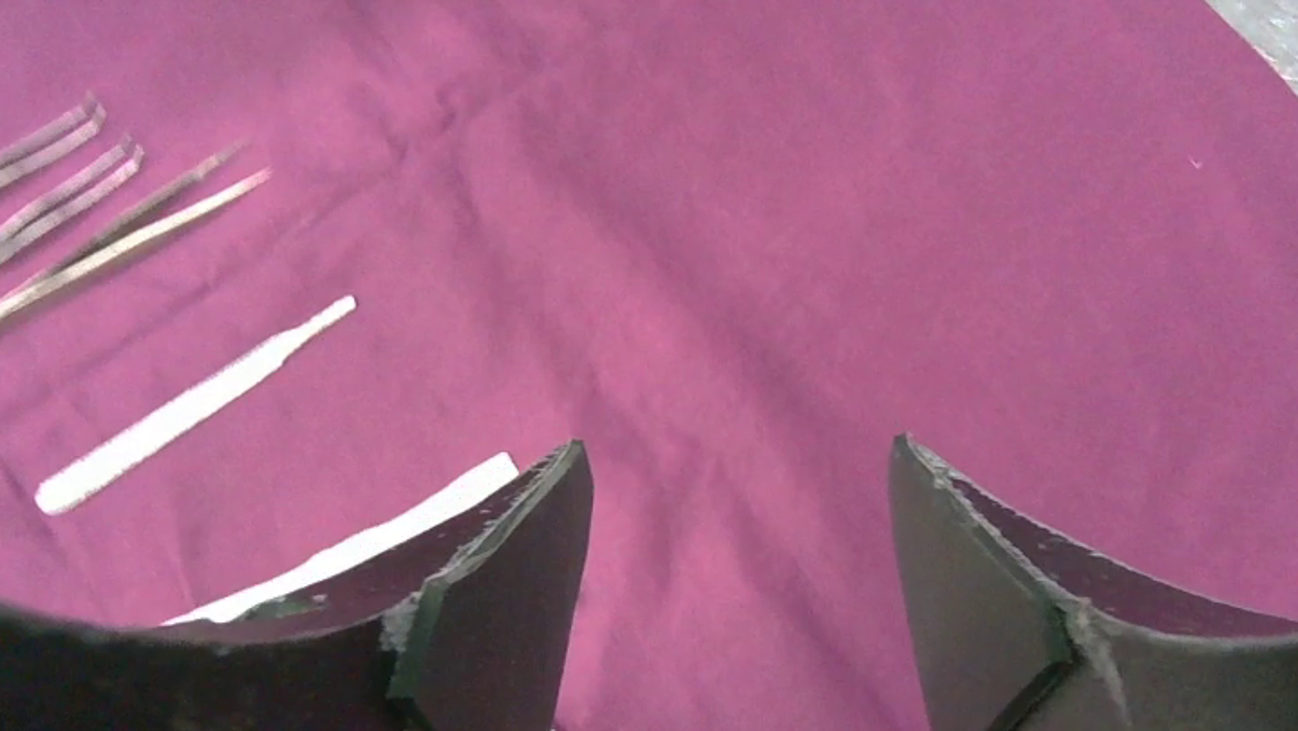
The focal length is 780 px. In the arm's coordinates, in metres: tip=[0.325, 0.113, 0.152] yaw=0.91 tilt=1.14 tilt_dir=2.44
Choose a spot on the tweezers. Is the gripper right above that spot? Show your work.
Tweezers: pixel (71, 129)
Spot straight below the gripper: (709, 512)
Error right in the picture ≈ -0.251 m
Error up in the picture ≈ 0.147 m
Picture right, in the arm's axes = (cos(yaw), sin(yaw)) = (cos(0.91), sin(0.91)) = (0.614, 0.790)
Picture up, in the arm's axes = (-sin(yaw), cos(yaw)) = (-0.790, 0.614)
Move = error right * picture right + error up * picture up = -0.251 * (0.614, 0.790) + 0.147 * (-0.790, 0.614) = (-0.270, -0.108) m
Goal = tip + move = (0.325, 0.113) + (-0.270, -0.108) = (0.055, 0.005) m
Distance to move = sqrt((-0.270)^2 + (-0.108)^2) = 0.291 m
Lined up (within 0.02 m)? 0.291 >= 0.02, so no
